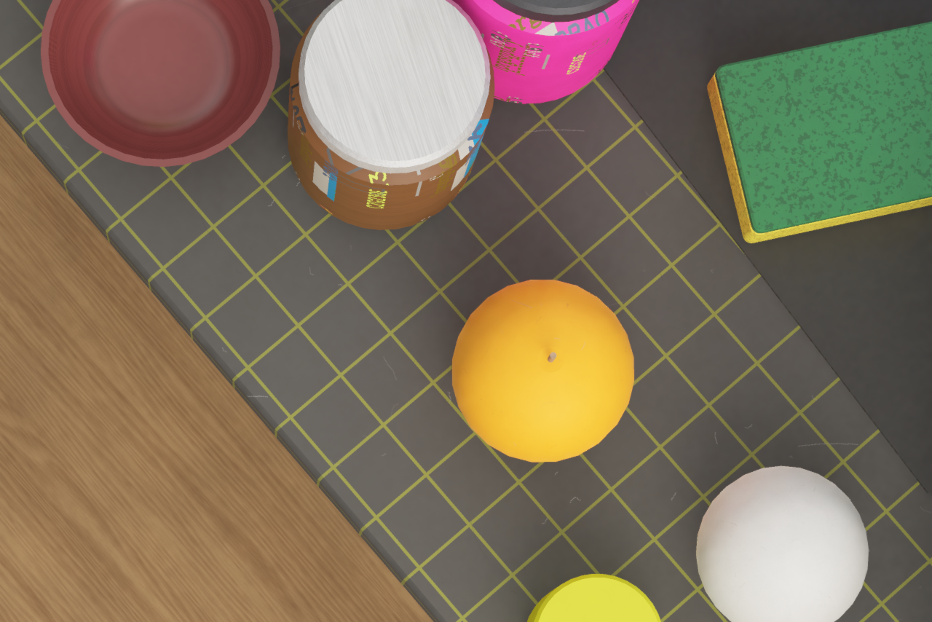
* **depth at the ball located at (x=782, y=548):** 1.17 m.
* **camera depth of the jar located at (x=388, y=108):** 1.13 m.
* **camera-to-bowl located at (x=160, y=73) distance:** 1.25 m.
* **the jar located at (x=388, y=108) distance from the bowl located at (x=160, y=73):** 0.15 m.
* **camera proximity pixel (x=95, y=290) vs pixel (x=844, y=107):** Pixel (x=844, y=107).
* **pixel (x=914, y=591) observed depth:** 1.24 m.
* **distance pixel (x=724, y=356) to pixel (x=844, y=107):** 0.11 m.
